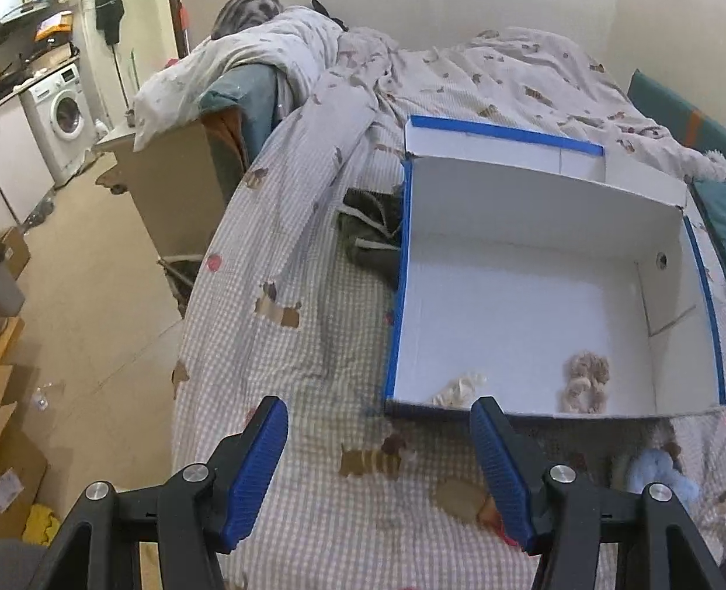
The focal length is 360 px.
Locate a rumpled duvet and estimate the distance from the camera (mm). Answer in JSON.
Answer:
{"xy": [441, 68], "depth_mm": 1018}

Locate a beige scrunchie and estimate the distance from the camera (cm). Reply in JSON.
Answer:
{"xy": [586, 383], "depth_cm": 31.4}

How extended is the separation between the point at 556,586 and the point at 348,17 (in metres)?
1.74

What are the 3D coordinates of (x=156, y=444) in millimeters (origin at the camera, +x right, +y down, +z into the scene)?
(-570, 401, 804)

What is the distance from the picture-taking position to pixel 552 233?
38.1 centimetres

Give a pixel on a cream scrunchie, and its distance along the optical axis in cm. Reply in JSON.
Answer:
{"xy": [459, 390], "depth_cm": 30.1}

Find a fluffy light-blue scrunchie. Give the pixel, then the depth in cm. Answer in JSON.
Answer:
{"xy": [660, 474], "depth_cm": 21.9}

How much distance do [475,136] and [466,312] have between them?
0.30m

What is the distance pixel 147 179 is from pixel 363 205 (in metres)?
0.63

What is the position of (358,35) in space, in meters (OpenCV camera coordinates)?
(-0.029, -0.987, 1.110)

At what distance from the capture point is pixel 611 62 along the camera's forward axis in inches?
46.75

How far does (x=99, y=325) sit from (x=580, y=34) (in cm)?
240.1

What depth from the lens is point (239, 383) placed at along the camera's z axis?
355 millimetres

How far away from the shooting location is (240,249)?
42.9 cm

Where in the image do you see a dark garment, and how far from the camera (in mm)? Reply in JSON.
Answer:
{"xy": [371, 228], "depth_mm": 471}

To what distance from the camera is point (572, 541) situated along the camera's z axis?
4.8 cm

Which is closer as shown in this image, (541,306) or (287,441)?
(287,441)

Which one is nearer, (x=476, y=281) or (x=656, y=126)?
(x=476, y=281)

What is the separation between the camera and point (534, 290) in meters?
0.39

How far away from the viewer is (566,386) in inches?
13.09

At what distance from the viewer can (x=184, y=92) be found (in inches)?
23.40
